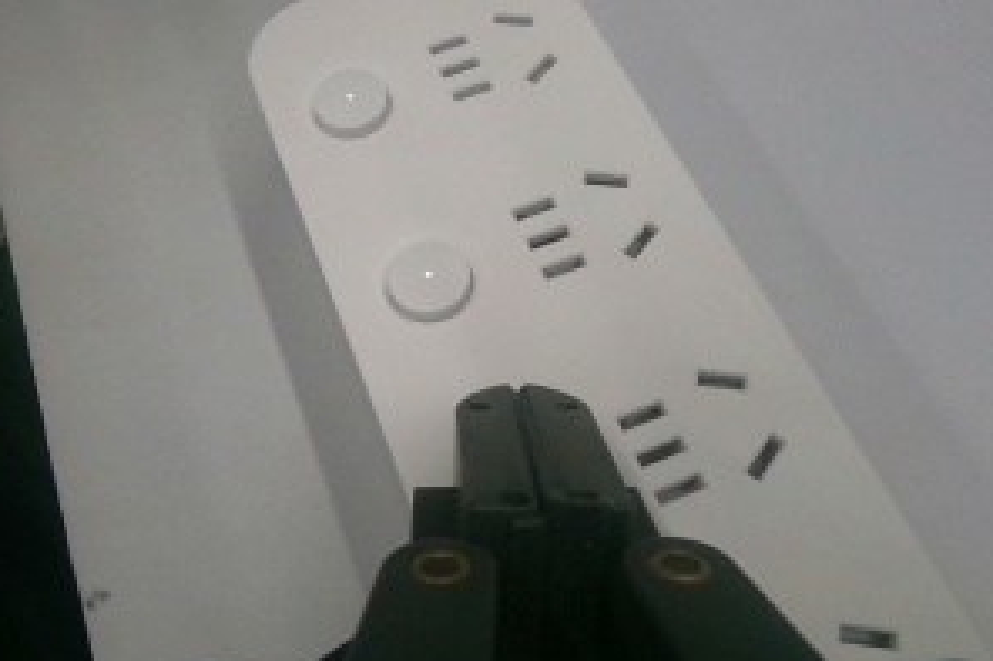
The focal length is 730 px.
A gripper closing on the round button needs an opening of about 1.4 cm.
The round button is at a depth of 12.4 cm.
